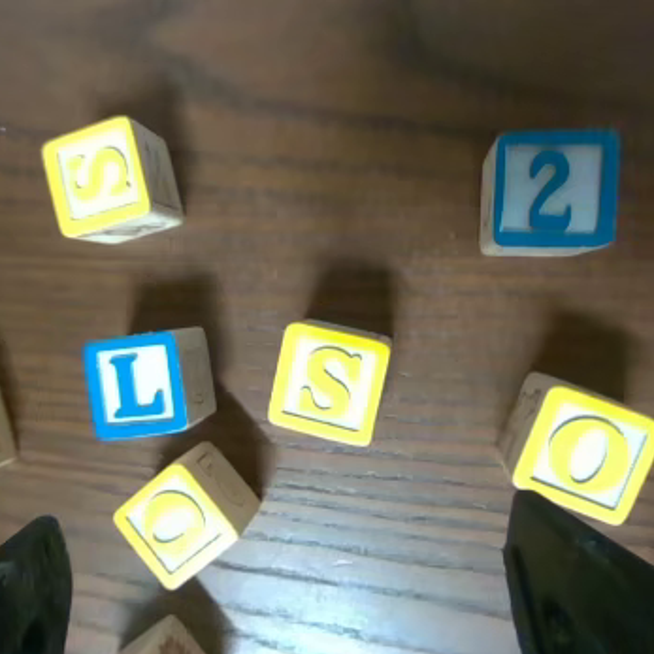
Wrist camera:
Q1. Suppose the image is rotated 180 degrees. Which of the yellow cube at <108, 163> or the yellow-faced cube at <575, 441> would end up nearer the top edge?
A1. the yellow-faced cube

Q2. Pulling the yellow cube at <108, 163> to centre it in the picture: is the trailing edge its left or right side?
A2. left

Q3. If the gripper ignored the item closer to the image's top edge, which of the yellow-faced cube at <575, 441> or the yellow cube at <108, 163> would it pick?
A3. the yellow-faced cube

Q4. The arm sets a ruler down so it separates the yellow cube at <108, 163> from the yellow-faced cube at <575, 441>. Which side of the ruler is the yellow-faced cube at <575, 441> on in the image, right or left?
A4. right

